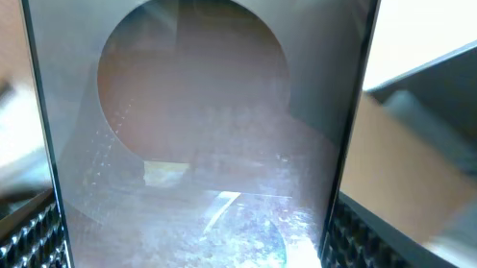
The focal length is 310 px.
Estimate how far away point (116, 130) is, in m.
0.08
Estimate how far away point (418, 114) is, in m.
0.98
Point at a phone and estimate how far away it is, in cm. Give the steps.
Pixel: (199, 21)
Edge pixels: (37, 94), (358, 94)
Size in pixels = 358 - 37 = 321 px
Actual size ≈ 8.2 cm
Depth = focal length * actual size / size in pixels = 310 * 8.2 / 321 = 7.9 cm
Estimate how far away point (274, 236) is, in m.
0.09
